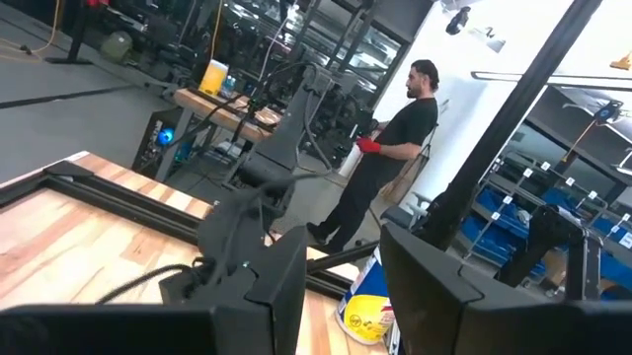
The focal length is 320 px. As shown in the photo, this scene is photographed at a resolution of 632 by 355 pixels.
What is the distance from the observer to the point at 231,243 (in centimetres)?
32.4

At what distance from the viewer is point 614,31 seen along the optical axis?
8.223 ft

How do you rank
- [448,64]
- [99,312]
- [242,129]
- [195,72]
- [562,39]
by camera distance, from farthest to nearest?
[448,64]
[195,72]
[242,129]
[562,39]
[99,312]

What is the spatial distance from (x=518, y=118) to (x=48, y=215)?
863mm

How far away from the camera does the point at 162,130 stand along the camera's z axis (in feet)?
7.753

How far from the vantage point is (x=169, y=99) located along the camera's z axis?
4.429 metres

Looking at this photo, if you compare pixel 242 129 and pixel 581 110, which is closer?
pixel 242 129

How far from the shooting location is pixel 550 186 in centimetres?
489.0

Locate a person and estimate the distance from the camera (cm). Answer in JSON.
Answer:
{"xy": [395, 148], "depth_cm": 227.6}

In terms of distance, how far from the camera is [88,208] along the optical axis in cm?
59.2

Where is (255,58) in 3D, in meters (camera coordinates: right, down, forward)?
(-0.868, -1.688, 4.412)

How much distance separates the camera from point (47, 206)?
0.545 meters

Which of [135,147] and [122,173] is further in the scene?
[135,147]

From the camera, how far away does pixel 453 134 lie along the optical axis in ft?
14.406

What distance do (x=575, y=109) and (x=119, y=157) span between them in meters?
5.961

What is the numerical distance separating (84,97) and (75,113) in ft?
1.740

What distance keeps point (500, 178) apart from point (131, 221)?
16.787ft

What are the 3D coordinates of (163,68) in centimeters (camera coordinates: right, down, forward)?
(-218.5, -158.5, 448.9)
